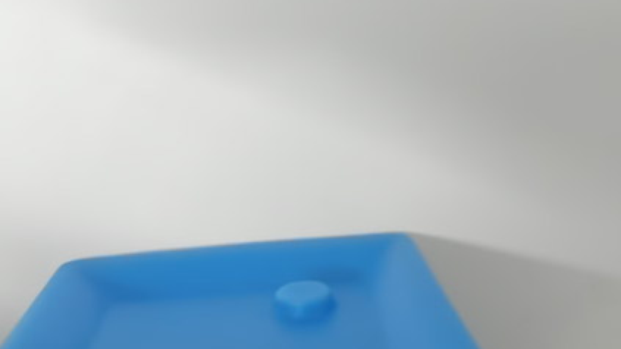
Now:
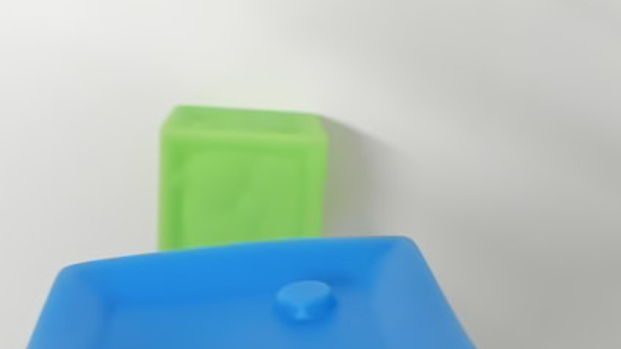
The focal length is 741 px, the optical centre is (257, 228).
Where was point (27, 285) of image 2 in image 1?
out of view
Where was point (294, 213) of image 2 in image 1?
out of view
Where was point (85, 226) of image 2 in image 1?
out of view
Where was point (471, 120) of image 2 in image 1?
out of view
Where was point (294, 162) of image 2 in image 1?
out of view
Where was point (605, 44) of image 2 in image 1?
out of view
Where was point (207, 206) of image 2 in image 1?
out of view
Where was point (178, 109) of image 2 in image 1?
out of view
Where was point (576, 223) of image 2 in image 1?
out of view
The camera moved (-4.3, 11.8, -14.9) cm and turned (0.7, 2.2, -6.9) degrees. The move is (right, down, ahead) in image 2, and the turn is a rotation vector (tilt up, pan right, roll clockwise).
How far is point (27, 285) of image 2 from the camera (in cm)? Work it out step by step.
In image 1: out of view, so can't triangulate
Depth: about 29.8 cm
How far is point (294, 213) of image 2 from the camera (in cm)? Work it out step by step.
In image 1: out of view, so can't triangulate
Depth: about 24.0 cm
